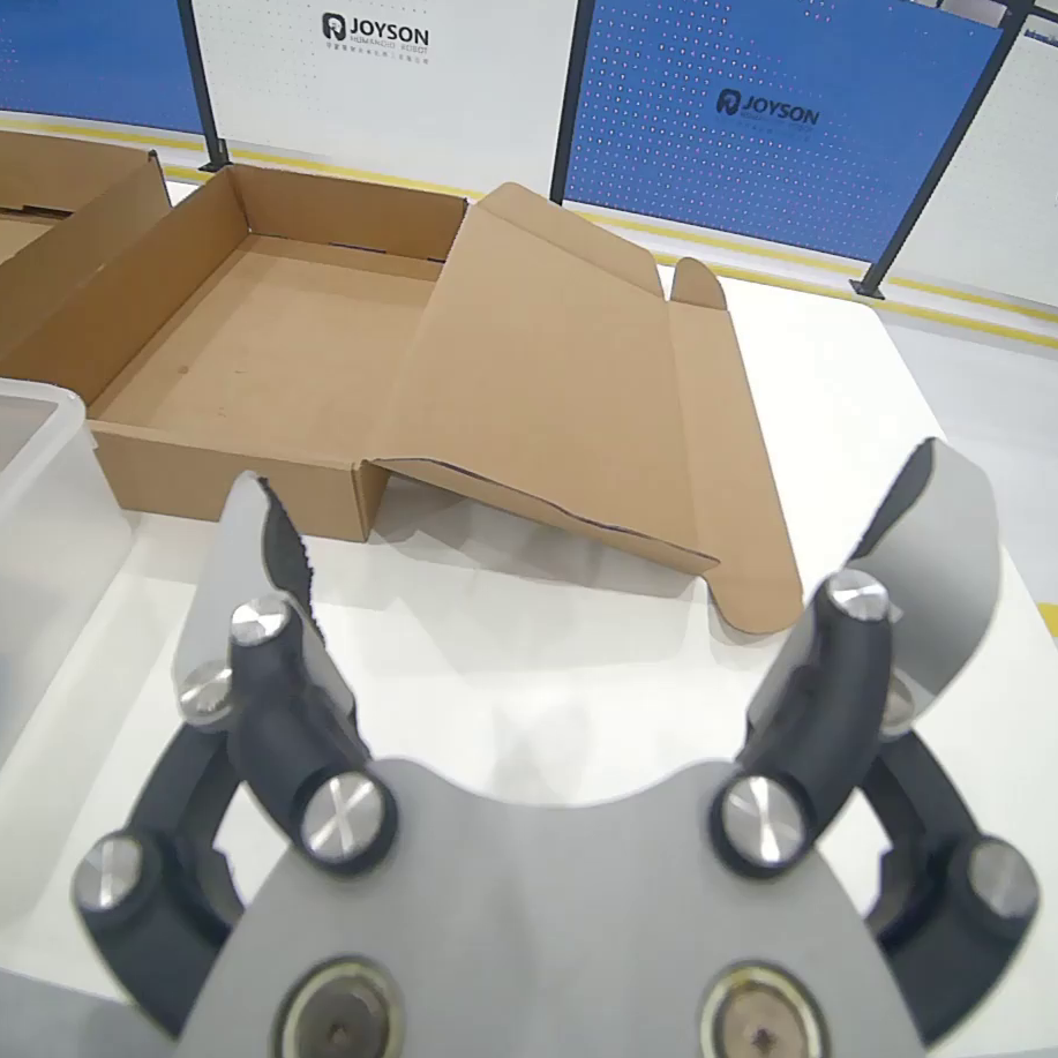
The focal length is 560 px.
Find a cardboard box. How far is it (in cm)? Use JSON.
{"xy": [291, 329], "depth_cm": 42.7}
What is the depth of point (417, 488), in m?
0.347
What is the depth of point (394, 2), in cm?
192.0
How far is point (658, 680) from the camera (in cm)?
28.8
